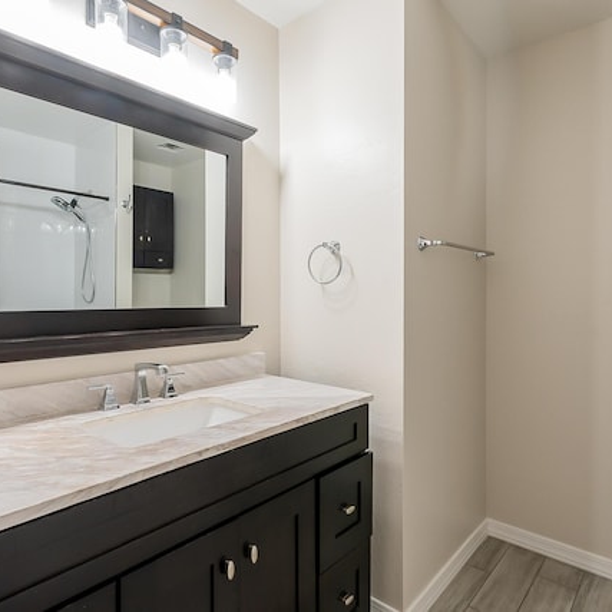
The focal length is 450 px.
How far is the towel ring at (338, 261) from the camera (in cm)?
178.8
